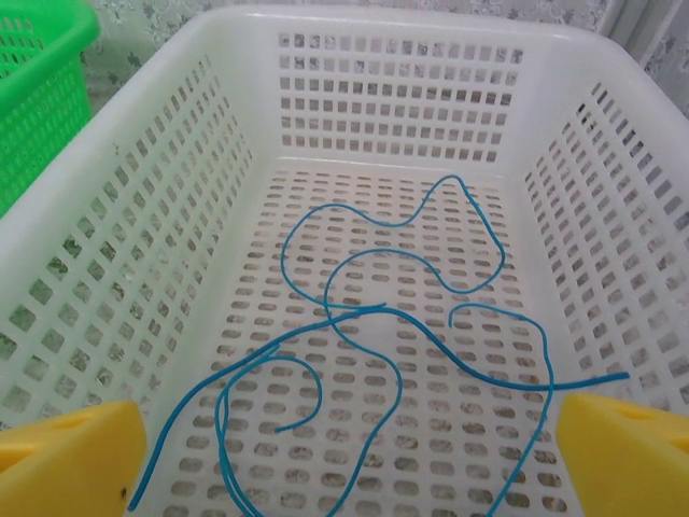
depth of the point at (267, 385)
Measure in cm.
20.8
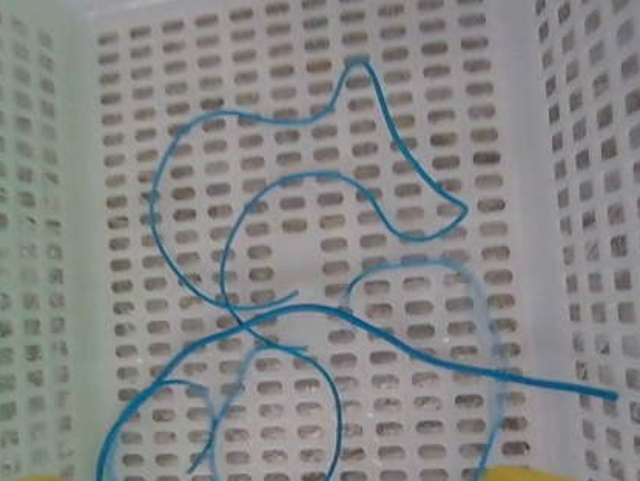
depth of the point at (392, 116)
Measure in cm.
25.2
